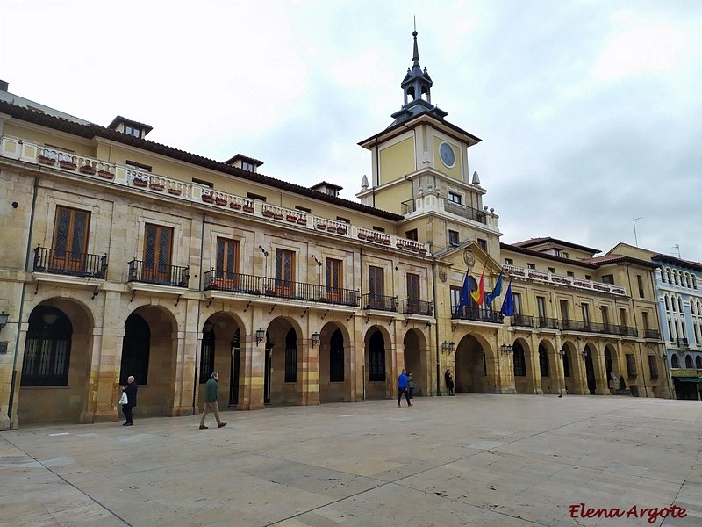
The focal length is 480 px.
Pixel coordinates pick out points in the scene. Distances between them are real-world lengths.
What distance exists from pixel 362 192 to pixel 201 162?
16.2 metres

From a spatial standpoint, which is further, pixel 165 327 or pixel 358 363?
pixel 358 363

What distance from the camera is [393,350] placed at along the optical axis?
1032 inches

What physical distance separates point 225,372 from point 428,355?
39.7ft

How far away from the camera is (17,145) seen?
51.9 feet

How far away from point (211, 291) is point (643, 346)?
137 ft

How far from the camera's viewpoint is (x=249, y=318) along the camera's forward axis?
67.3 ft

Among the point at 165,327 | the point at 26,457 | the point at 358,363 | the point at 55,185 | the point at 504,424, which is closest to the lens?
the point at 26,457

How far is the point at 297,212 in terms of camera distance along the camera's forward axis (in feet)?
76.3

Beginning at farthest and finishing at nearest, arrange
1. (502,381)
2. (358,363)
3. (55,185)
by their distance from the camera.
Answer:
1. (502,381)
2. (358,363)
3. (55,185)

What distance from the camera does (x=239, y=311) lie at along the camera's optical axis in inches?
796

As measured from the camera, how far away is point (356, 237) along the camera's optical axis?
83.8 ft

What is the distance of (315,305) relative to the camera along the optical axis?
22266 millimetres

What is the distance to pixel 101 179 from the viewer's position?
56.9 ft

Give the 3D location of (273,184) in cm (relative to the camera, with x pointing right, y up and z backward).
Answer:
(-396, 405, -2436)

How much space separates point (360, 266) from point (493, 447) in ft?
54.2

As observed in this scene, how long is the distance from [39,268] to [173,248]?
480 cm

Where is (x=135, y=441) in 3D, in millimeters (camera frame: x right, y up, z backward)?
(-5152, -4249, -11422)

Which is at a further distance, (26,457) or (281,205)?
(281,205)

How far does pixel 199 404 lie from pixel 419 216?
1762 cm

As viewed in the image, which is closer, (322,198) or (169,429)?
(169,429)

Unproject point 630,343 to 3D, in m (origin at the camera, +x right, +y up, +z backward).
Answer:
(25.34, -7.28, -43.31)

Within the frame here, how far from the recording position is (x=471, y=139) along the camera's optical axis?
117 ft
